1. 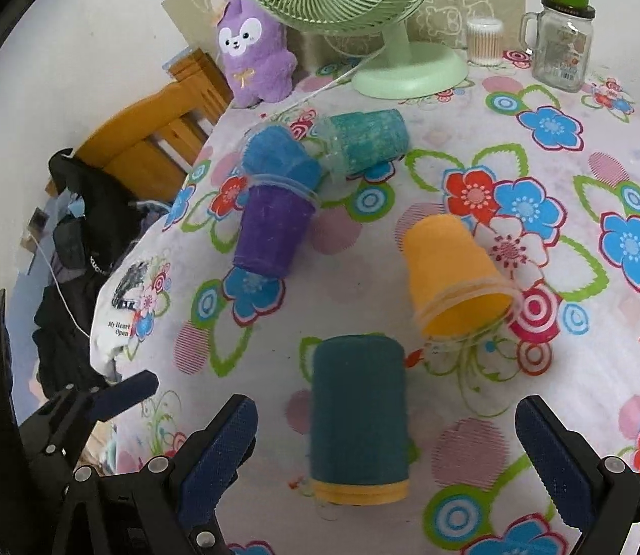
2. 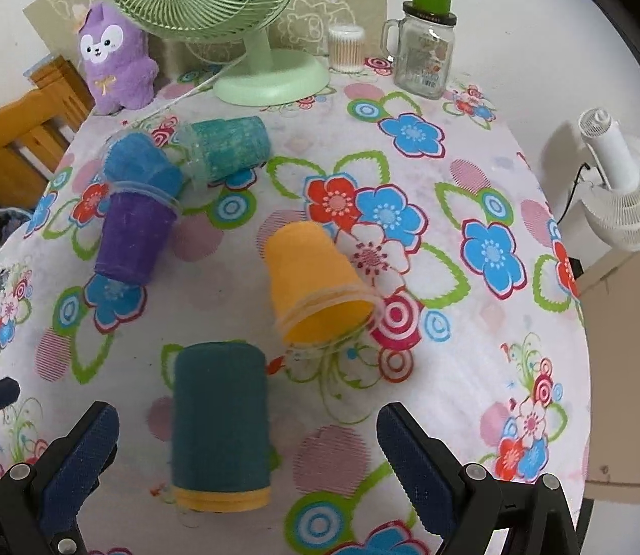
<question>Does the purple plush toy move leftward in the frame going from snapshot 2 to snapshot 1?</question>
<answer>no</answer>
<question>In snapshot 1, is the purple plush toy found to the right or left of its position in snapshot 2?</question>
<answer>right</answer>
